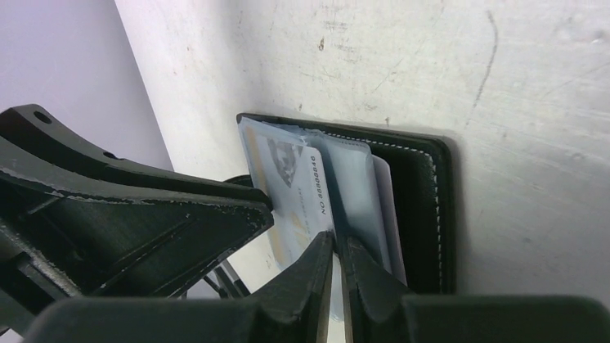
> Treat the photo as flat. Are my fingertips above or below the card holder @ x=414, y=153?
below
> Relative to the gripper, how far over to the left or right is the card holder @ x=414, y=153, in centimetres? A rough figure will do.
right 2 centimetres
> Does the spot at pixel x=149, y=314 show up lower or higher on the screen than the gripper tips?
lower
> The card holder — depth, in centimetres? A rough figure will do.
approximately 10 centimetres
